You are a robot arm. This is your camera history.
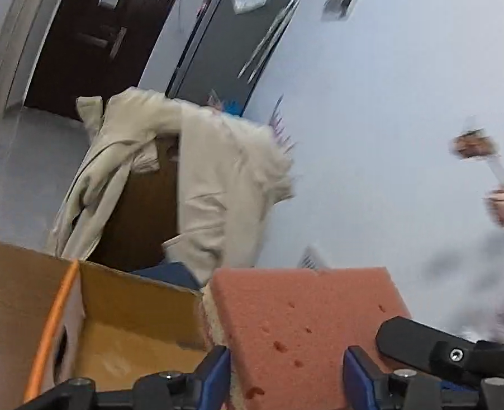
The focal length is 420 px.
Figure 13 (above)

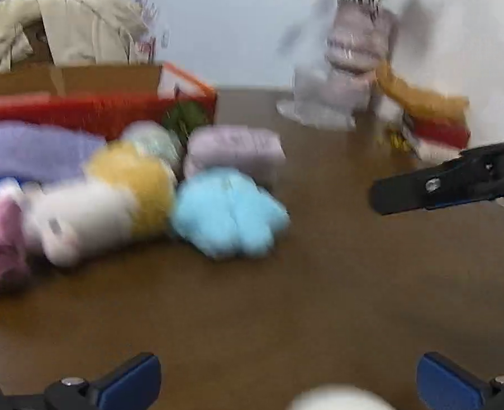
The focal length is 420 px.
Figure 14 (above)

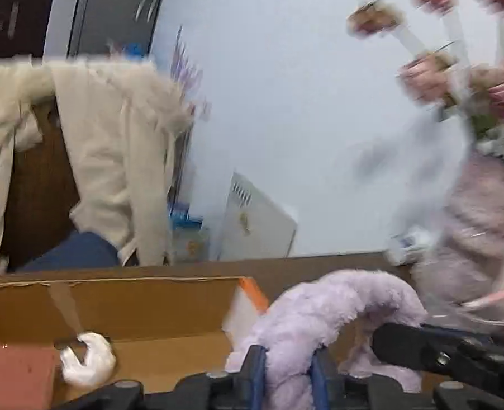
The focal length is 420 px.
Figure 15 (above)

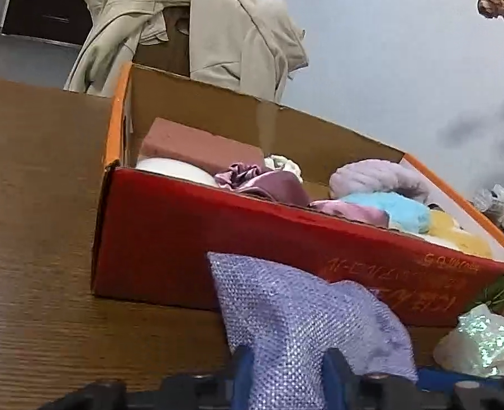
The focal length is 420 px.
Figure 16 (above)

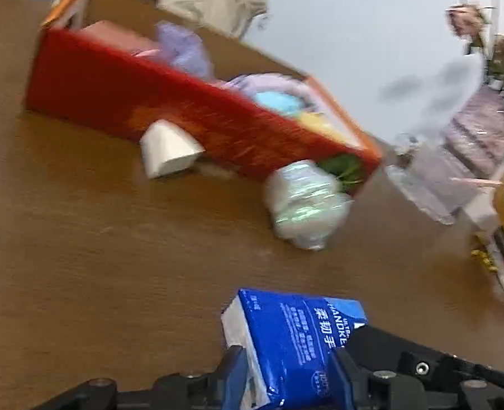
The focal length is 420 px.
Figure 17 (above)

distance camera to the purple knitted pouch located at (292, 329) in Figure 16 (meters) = 0.144
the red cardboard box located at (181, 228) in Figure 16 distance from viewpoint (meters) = 0.181
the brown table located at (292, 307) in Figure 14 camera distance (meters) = 0.272
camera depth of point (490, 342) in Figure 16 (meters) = 0.205
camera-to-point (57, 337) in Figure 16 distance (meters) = 0.163
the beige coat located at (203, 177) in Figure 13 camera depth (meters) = 1.047
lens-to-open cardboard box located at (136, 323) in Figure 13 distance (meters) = 0.427
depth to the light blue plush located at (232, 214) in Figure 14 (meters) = 0.309
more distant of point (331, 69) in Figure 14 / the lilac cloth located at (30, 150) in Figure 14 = point (331, 69) in Figure 14
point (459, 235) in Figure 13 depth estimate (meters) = 0.955
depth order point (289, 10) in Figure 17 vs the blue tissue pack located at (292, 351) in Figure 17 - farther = point (289, 10) in Figure 17
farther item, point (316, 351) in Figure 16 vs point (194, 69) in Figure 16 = point (194, 69) in Figure 16
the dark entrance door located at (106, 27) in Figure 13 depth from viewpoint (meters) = 4.010
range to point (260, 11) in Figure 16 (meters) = 0.965
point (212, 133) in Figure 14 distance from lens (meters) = 0.385
